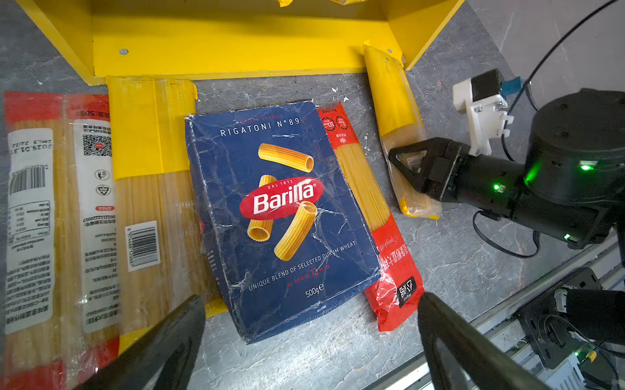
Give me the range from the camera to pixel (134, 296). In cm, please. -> Roughly 18.8 cm from the viewpoint.
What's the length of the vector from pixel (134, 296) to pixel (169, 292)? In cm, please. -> Approximately 2.7 cm.
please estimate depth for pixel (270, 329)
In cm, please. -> Roughly 17.3 cm from the viewpoint.
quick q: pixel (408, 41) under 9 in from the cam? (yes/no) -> No
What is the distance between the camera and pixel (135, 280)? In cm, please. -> Close to 19.0 cm.
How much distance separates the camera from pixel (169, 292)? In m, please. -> Around 0.195 m.
